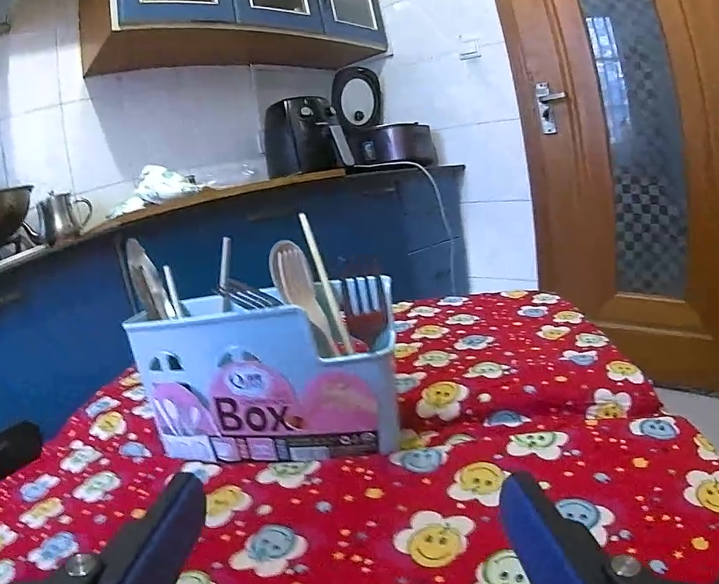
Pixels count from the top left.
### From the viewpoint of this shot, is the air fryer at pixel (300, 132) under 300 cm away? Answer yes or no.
Yes

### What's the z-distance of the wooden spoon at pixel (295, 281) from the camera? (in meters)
Maybe 0.308 m.

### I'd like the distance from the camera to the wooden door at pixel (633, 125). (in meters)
Somewhere near 1.112 m.

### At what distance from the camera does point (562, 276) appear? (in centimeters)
About 140.8 cm.

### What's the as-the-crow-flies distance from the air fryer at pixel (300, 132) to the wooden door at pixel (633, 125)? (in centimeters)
About 104.9 cm.

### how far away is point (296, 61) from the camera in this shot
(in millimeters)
The depth is 1546 mm.

